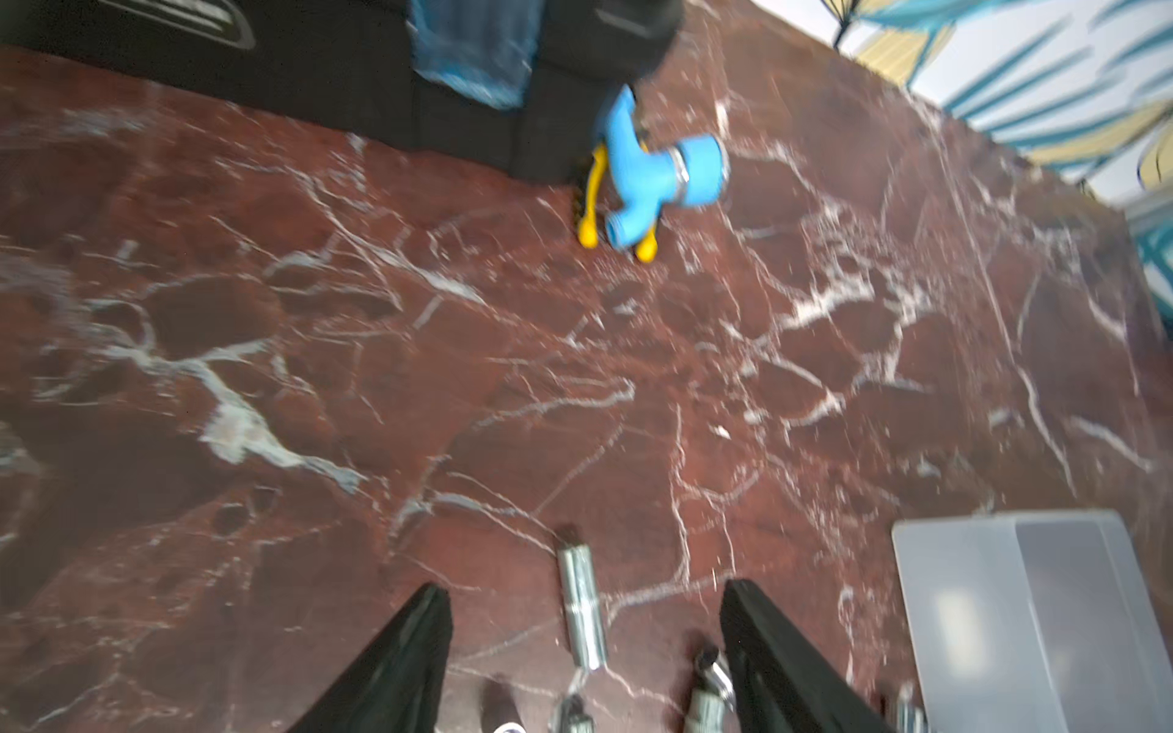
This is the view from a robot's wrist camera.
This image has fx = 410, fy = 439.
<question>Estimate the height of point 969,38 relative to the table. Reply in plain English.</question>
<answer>Measured up from the table, point 969,38 is at 4 cm.</answer>
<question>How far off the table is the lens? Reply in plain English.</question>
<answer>The lens's height over the table is 22 cm.</answer>
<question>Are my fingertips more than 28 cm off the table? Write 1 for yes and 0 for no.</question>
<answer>0.</answer>
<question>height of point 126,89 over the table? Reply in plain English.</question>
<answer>Relative to the table, the height of point 126,89 is 0 cm.</answer>
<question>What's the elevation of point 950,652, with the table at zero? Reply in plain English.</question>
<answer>Measured up from the table, point 950,652 is at 2 cm.</answer>
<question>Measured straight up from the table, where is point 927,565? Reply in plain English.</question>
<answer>Measured up from the table, point 927,565 is at 2 cm.</answer>
